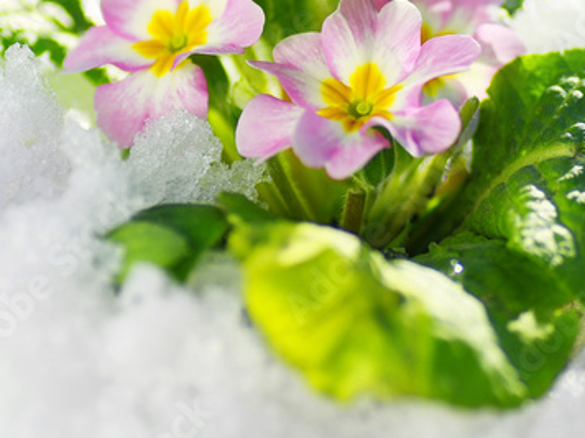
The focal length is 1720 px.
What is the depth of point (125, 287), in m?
0.20
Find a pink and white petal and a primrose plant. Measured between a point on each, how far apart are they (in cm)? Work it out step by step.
Pink and white petal: at (150, 100), depth ≈ 22.5 cm
Primrose plant: at (359, 51), depth ≈ 22.6 cm
Offset across the image ≈ 2.8 cm
Depth offset = 22.6 - 22.5 = 0.1 cm
Straight-line distance = √(offset across the image² + depth offset²) = √(2.8² + 0.1²) = 2.8 cm
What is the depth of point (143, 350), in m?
0.20
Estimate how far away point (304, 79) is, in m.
0.22
